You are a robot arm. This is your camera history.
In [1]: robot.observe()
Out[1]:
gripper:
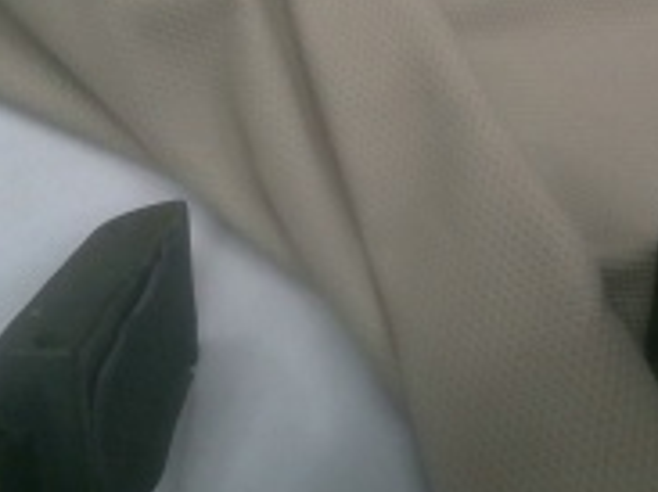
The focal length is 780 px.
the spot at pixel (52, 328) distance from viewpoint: 7 centimeters
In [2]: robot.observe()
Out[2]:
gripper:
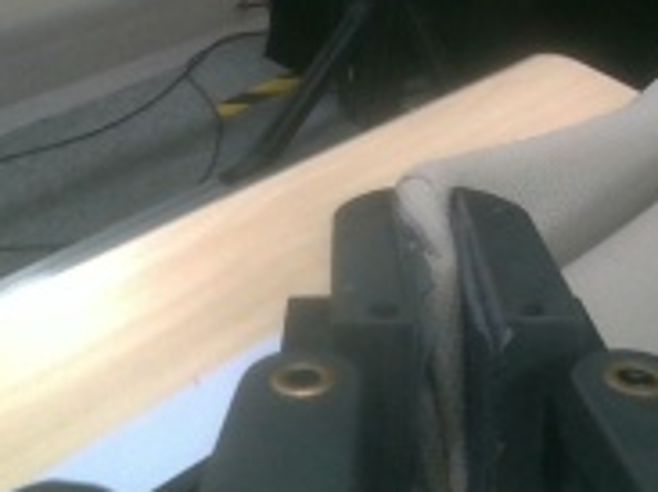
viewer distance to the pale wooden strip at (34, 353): 33 centimeters
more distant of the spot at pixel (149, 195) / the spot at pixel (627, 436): the spot at pixel (149, 195)
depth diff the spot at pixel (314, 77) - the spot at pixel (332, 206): 107 centimeters
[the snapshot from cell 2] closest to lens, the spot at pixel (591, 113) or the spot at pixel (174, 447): the spot at pixel (174, 447)
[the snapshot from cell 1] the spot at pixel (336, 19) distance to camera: 10 centimeters
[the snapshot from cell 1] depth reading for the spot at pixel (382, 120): 10 centimeters
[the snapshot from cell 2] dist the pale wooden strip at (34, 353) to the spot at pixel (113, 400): 4 centimeters
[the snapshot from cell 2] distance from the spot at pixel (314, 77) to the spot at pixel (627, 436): 147 centimeters
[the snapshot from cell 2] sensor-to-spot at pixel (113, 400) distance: 32 centimeters
